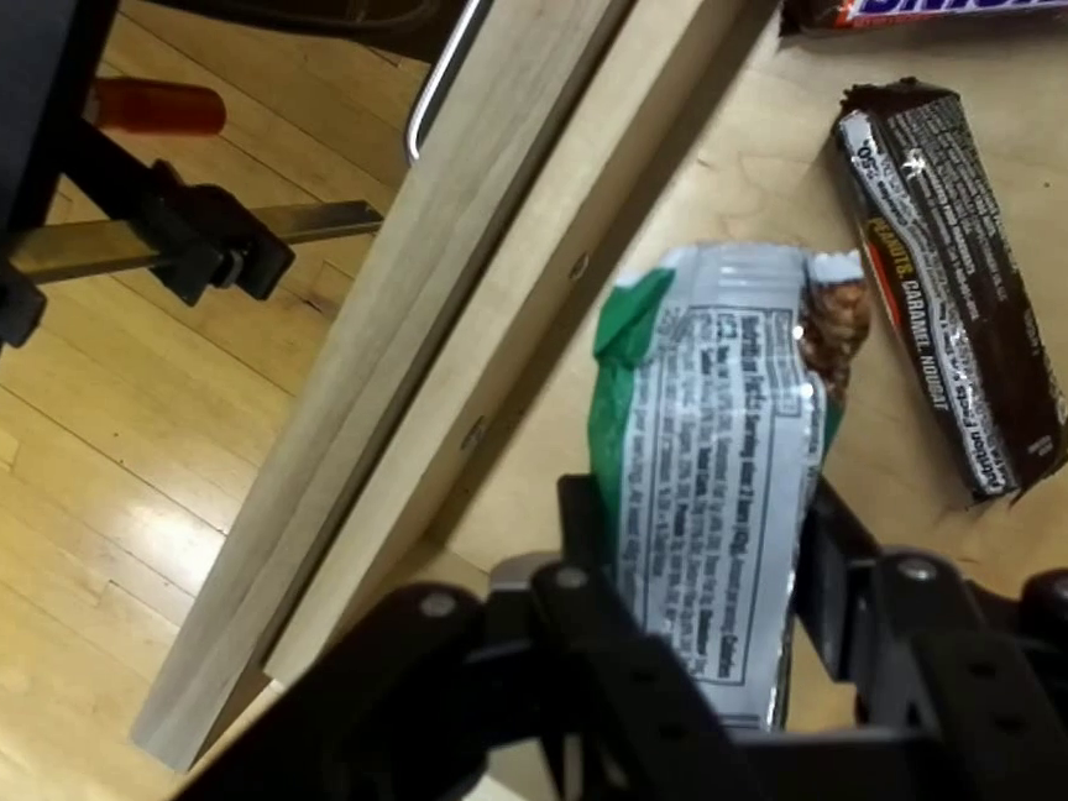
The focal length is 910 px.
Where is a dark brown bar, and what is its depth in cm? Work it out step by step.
Location: (953, 286)
Endpoints: (882, 84), (1025, 492)
Size in the image = sqrt((1025 - 882)**2 + (492 - 84)**2) = 432 px
Actual size ~ 12.0 cm
Depth = focal length * actual size / size in the image = 910 * 12.0 / 432 = 25.3 cm
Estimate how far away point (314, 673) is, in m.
0.107
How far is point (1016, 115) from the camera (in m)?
0.255
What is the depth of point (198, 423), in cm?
116.4
